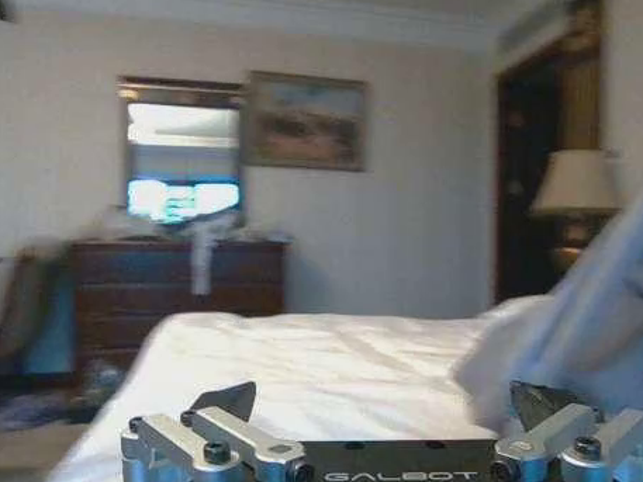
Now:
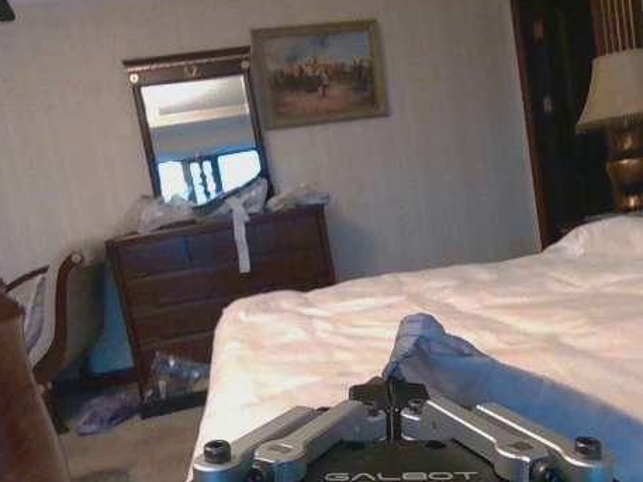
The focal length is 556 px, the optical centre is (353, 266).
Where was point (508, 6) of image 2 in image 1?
[490, 93]
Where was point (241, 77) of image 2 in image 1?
[232, 112]
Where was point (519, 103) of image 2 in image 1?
[489, 182]
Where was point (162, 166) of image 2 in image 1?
[139, 182]
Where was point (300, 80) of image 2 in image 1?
[288, 125]
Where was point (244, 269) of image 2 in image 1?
[198, 292]
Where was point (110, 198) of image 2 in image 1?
[81, 202]
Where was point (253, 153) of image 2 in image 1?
[233, 186]
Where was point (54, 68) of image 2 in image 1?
[53, 70]
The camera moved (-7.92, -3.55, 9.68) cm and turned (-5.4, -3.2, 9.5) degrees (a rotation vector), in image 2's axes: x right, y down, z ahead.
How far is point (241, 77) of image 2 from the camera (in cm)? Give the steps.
In image 1: (232, 112)
Lens distortion: small
With the camera's turn undone = (232, 112) rotated by (5.4, 3.2, -9.5) degrees = (233, 77)
Shift in x = 233 - 241 = -8 px, too small to triangulate
Estimated depth ≈ 337.1 cm
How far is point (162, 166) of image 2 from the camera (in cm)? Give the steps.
In image 1: (139, 182)
Lens distortion: small
With the camera's turn undone = (139, 182) rotated by (5.4, 3.2, -9.5) degrees = (156, 164)
Shift in x = 156 - 162 = -6 px, too small to triangulate
Estimated depth ≈ 331.0 cm
